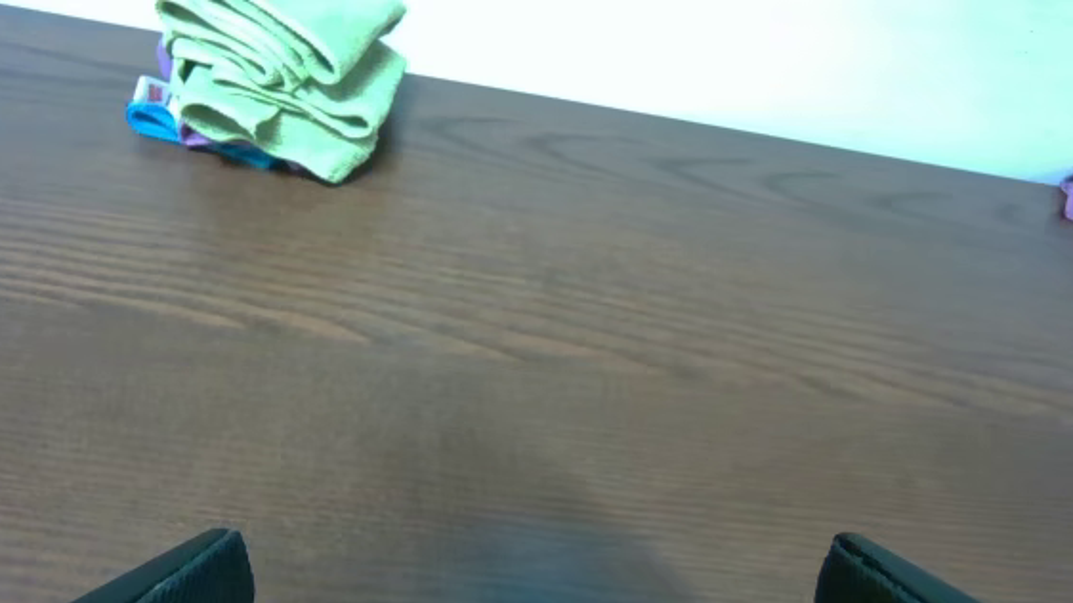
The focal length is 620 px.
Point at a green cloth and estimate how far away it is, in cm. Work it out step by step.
Pixel: (289, 73)
Edges: (174, 91), (394, 91)
Size in pixels = 394 - 174 = 220 px
True size: about 13.8 cm
Distance from the camera = focal length * true size / size in pixels = 620 * 13.8 / 220 = 38.9 cm
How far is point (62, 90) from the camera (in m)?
0.439
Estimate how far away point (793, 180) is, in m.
0.547
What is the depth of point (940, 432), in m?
0.345
